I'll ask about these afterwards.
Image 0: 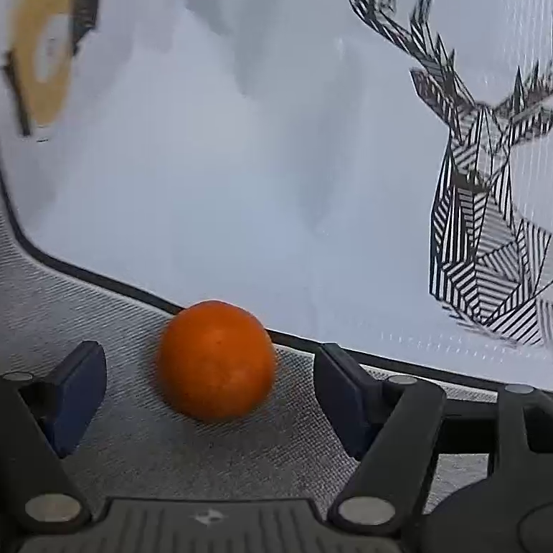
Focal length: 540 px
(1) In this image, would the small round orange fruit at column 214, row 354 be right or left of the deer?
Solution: left
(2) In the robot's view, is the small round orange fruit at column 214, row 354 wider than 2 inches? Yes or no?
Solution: no
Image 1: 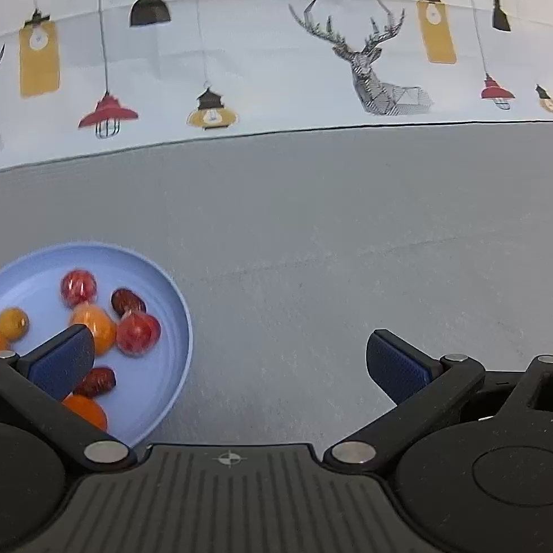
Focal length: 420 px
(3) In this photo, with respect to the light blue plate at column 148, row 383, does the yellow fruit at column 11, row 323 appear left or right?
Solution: left
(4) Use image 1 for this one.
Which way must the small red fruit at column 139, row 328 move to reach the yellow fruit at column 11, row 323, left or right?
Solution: left
